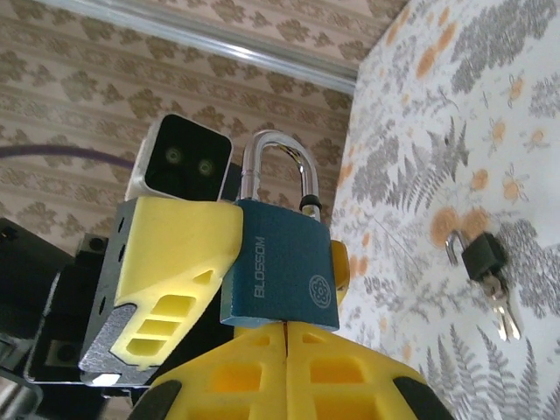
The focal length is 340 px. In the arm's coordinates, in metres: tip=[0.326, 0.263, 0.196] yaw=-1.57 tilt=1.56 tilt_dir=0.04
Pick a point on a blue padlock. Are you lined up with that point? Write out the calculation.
Blue padlock: at (280, 271)
Going straight down, the gripper lands at: (286, 339)
Error right in the picture ≈ 0.015 m
Error up in the picture ≈ 0.010 m
Picture right, in the arm's axes = (cos(yaw), sin(yaw)) = (cos(-1.57), sin(-1.57)) = (0.001, -1.000)
Picture up, in the arm's axes = (-sin(yaw), cos(yaw)) = (1.000, 0.001)
Move = error right × picture right + error up × picture up = 0.015 × (0.001, -1.000) + 0.010 × (1.000, 0.001) = (0.010, -0.015) m
New position = tip + move = (0.326, 0.263) + (0.010, -0.015) = (0.336, 0.248) m
Length of the move = √(0.010² + (-0.015)²) = 0.018 m
Lined up (within 0.02 m)? 0.018 < 0.02, so yes
